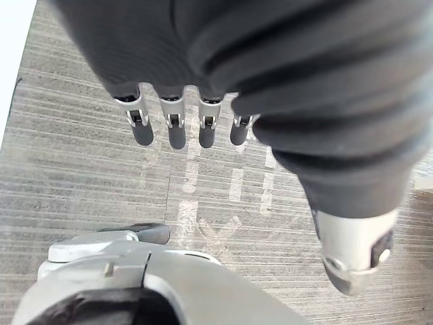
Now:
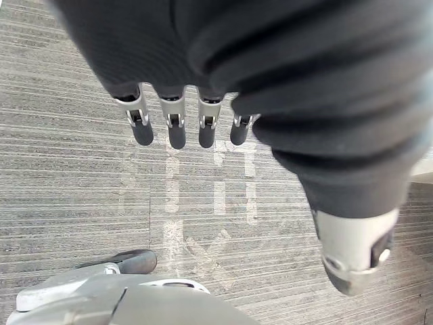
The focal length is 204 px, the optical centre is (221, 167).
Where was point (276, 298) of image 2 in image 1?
[277, 288]
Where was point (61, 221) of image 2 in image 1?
[88, 186]
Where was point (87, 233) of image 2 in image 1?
[110, 201]
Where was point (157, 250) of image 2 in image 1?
[171, 226]
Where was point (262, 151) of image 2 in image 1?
hidden
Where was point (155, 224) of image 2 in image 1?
[172, 201]
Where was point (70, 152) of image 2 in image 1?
[101, 122]
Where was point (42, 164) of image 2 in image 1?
[74, 131]
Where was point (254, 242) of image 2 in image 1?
[264, 232]
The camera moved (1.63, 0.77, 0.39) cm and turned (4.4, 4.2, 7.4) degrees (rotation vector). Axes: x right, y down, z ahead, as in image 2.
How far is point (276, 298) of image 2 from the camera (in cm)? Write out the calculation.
Same point in image 1: (277, 288)
Lens distortion: small
Corrected for the turn = (277, 288) rotated by (-4.4, -4.2, -7.4) degrees = (280, 300)
Shift in x = 280 - 276 = 4 px, too small to triangulate
Estimated depth ≈ 68.0 cm
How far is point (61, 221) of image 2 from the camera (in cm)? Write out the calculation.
Same point in image 1: (88, 186)
Lens distortion: small
Corrected for the turn = (88, 186) rotated by (-4.4, -4.2, -7.4) degrees = (68, 223)
Shift in x = 68 - 61 = 7 px, too small to triangulate
Estimated depth ≈ 57.4 cm
